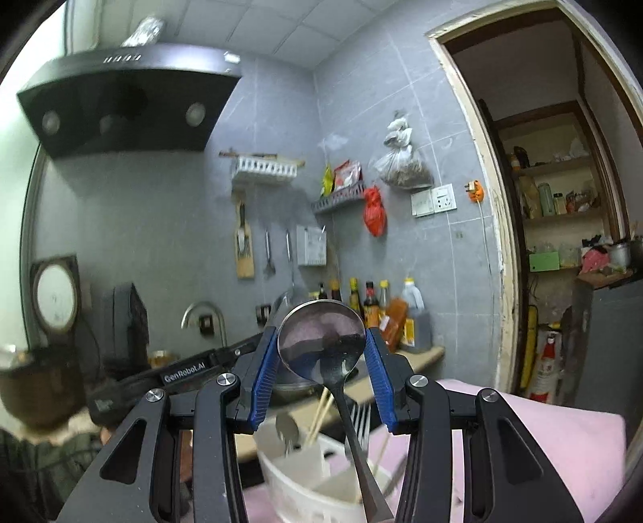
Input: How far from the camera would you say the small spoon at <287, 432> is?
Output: around 24.9cm
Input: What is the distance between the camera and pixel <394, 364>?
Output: around 8.3cm
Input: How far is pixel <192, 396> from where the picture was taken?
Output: around 6.5cm
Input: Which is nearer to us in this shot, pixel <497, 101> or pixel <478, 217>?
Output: pixel <478, 217>
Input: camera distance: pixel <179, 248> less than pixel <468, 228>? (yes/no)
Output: no
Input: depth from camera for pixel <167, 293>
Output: around 74.0cm
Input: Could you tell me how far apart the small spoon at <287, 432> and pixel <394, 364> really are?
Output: around 23.9cm
